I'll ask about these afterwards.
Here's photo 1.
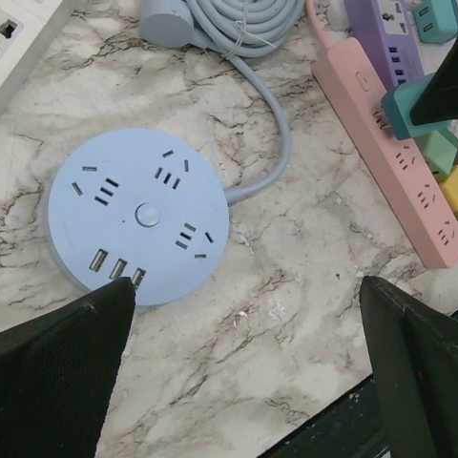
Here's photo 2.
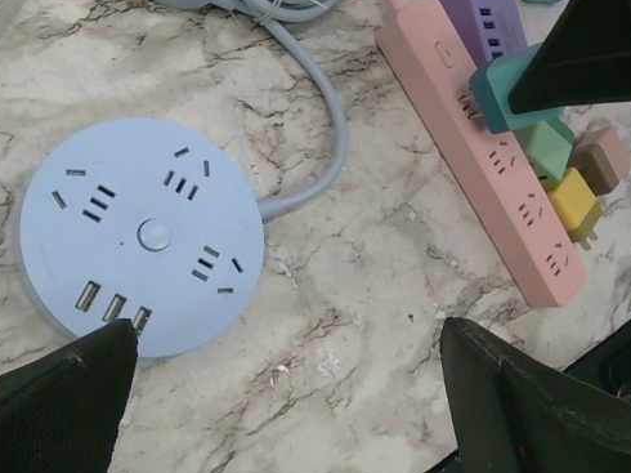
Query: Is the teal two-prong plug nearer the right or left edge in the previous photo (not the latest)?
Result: right
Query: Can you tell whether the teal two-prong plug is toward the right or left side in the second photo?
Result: right
